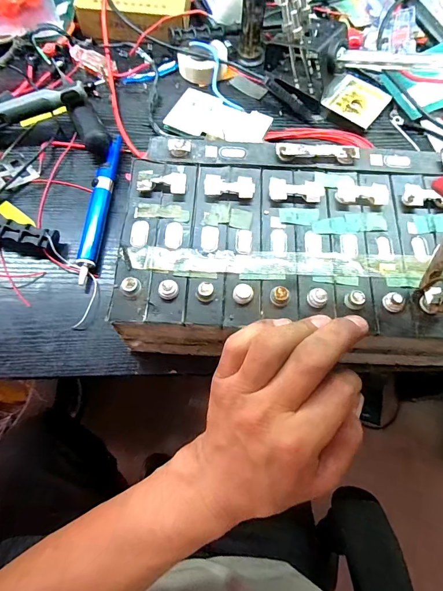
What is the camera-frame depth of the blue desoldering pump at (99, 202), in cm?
40.1
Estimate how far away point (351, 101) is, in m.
0.459
